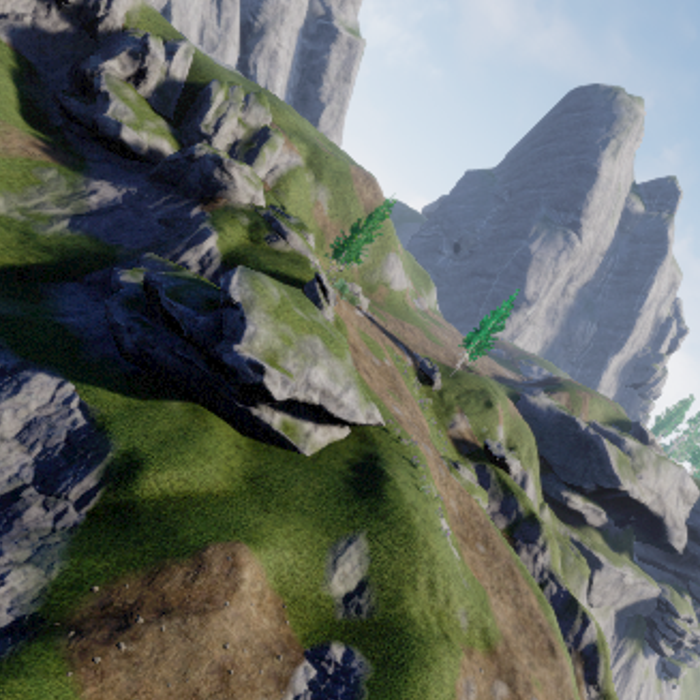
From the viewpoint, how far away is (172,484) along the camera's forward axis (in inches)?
1266

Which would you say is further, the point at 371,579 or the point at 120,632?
the point at 371,579

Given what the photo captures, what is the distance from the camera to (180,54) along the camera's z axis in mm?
71275

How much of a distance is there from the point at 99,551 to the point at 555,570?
3725 centimetres

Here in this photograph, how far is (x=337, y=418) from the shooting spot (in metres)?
40.1

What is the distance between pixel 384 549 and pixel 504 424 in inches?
1405

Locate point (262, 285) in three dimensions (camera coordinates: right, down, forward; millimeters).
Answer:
(-4613, -3204, 38596)

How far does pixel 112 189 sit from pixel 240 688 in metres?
43.3

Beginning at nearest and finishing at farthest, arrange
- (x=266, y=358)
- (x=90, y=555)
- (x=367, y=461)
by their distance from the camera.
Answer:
(x=90, y=555) → (x=266, y=358) → (x=367, y=461)

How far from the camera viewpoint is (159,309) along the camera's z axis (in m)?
40.1

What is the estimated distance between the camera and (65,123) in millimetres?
63629

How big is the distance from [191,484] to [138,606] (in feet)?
24.5

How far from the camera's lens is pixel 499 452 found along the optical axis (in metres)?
58.3

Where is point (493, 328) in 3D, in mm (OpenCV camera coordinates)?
(14002, -1748, 66082)

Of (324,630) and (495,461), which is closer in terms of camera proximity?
(324,630)

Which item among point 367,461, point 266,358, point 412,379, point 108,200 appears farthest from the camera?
point 412,379

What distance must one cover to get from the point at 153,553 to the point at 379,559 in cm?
1111

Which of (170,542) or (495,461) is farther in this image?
(495,461)

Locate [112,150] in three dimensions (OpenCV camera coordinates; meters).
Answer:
(-19.77, -16.23, 62.98)

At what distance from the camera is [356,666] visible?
2806 centimetres

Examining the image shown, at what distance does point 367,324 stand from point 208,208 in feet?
53.5

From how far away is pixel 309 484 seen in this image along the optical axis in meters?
35.9

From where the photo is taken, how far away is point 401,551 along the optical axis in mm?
34156
